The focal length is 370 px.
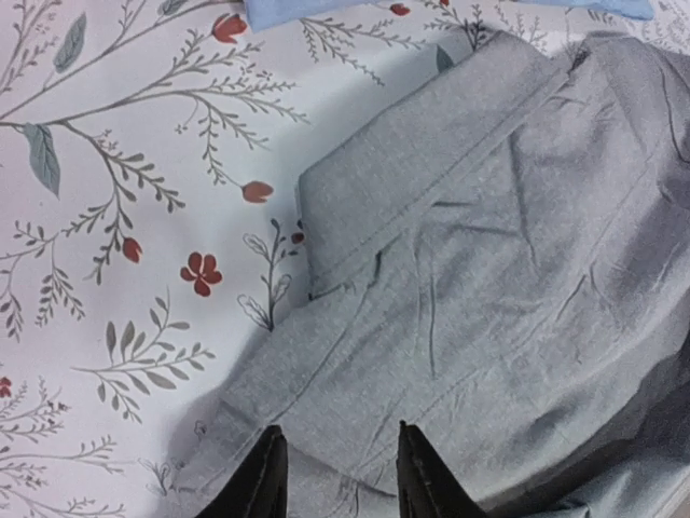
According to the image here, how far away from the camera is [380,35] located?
0.147m

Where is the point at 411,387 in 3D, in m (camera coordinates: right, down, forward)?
(0.032, 0.062, 0.162)

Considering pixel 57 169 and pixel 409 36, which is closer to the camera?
pixel 57 169

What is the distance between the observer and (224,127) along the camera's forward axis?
5.39 inches

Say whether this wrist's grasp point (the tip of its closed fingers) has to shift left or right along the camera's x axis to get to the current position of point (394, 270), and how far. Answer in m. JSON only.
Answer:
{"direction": "right", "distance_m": 0.022}

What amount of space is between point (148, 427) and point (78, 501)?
0.077 meters

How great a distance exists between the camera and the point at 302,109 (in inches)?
5.63

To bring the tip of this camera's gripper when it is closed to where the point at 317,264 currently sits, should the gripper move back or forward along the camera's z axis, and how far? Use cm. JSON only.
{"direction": "forward", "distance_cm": 4.3}

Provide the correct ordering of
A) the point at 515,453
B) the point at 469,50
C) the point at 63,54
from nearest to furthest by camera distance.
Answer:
the point at 63,54, the point at 469,50, the point at 515,453

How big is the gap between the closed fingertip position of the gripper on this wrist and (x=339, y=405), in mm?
63

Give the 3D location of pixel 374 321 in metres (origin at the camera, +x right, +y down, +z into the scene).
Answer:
(0.014, 0.028, 0.155)

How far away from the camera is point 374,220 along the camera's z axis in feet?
0.464

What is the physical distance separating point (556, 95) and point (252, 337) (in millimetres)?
202

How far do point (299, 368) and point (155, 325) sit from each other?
0.206 feet

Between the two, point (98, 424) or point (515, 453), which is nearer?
point (98, 424)

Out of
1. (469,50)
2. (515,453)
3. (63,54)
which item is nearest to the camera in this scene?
(63,54)

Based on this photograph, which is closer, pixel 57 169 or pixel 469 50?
pixel 57 169

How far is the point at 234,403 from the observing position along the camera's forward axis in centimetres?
14.3

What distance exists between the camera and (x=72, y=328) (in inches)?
5.04

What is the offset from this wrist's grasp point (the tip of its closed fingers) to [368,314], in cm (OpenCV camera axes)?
(1.1, -2.6, 6.0)

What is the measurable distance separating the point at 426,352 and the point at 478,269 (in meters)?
0.046

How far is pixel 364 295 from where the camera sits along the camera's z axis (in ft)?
0.501

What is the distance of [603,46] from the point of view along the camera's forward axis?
0.178m

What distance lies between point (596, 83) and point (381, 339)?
20.6cm

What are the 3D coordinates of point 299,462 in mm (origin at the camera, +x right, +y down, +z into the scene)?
(-20, 98, 153)

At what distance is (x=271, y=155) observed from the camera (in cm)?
14.2

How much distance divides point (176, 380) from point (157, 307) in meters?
0.033
